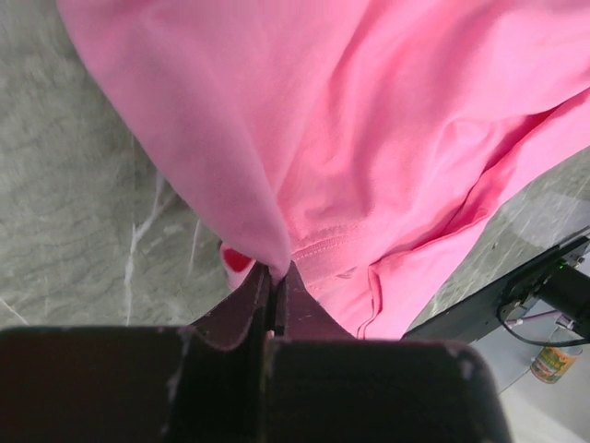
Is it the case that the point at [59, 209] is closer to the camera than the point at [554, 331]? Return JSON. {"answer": true}
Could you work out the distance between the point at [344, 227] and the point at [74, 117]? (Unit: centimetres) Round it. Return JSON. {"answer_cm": 15}
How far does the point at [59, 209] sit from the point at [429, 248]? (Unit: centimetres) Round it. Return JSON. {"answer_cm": 24}
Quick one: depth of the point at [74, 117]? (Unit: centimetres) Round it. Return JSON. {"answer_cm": 13}
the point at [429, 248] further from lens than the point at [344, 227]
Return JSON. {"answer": true}
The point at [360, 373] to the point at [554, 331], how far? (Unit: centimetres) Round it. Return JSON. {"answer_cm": 104}
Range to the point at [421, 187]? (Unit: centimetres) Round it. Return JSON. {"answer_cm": 23}
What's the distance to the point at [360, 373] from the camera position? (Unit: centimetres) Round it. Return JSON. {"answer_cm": 3}
